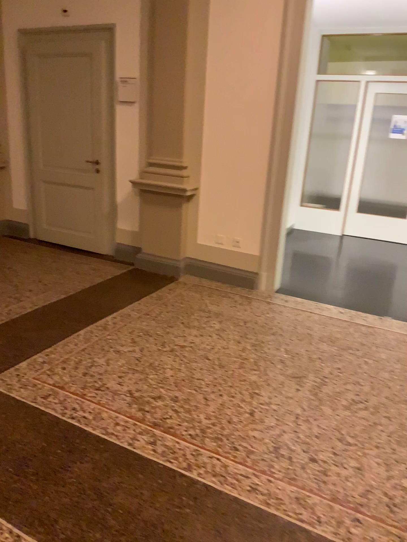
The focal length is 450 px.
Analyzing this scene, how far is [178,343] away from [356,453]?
1.36m

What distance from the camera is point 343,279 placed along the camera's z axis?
14.7 ft

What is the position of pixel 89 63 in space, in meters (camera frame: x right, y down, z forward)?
(-1.12, -1.99, 4.44)

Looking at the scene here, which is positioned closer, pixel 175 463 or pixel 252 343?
pixel 175 463

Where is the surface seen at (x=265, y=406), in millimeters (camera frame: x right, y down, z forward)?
(337, 765, 2439)

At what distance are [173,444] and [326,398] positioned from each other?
951mm

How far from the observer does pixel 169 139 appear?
421 cm

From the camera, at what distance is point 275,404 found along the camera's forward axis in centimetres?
246

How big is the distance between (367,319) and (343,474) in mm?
1875

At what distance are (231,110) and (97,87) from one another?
1.46 meters

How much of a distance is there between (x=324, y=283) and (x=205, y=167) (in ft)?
5.30

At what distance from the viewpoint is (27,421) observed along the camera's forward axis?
2195mm

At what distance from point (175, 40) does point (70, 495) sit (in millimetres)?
3616

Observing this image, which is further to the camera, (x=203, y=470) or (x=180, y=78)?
(x=180, y=78)

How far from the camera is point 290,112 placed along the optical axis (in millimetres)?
3740

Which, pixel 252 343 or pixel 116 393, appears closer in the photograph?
pixel 116 393

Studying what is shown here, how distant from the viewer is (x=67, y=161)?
190 inches

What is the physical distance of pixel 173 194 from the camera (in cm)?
423

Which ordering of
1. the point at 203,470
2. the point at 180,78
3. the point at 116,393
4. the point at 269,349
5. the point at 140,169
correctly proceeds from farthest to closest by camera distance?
the point at 140,169, the point at 180,78, the point at 269,349, the point at 116,393, the point at 203,470

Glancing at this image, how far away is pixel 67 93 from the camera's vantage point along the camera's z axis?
463 cm

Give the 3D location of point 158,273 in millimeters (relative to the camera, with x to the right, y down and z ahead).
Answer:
(-429, 79, 4430)

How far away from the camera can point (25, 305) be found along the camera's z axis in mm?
3521

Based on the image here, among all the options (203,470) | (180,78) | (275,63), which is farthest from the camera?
(180,78)
